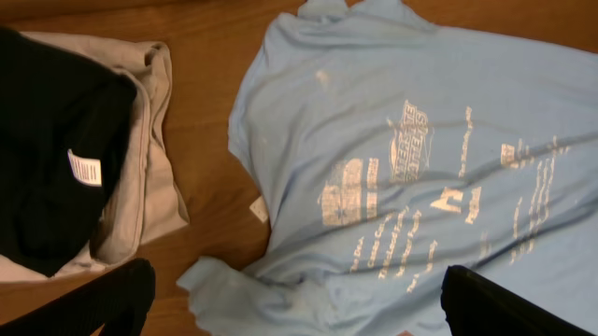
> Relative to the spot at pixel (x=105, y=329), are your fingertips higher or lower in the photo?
In the photo, the fingertips appear higher than the spot at pixel (x=105, y=329).
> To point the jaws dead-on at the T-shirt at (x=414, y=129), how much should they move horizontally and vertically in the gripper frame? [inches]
You'd move 6.0 in right and 2.3 in down.
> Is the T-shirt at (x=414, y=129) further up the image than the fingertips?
Yes.
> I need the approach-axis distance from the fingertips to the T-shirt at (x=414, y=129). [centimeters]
31.5 cm along the approach axis.
